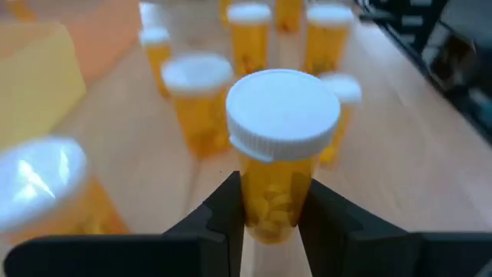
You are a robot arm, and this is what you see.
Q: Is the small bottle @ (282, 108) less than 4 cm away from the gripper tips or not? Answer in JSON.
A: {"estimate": false}
